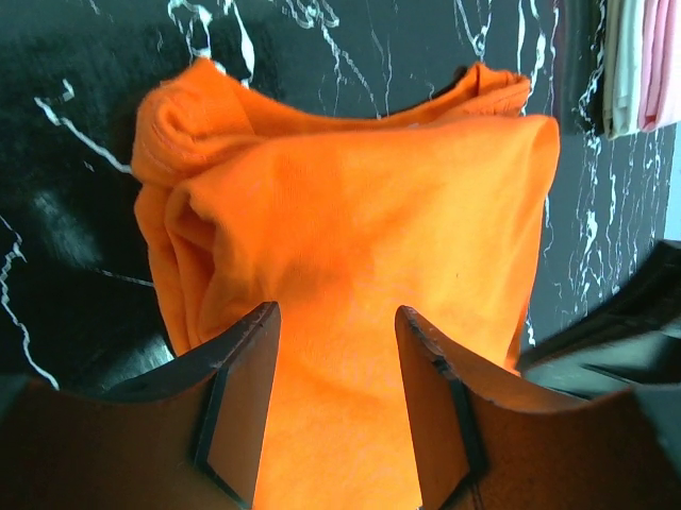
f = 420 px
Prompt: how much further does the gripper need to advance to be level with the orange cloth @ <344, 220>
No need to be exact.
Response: Around 3 centimetres forward.

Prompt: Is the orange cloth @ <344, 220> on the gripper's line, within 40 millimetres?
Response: yes

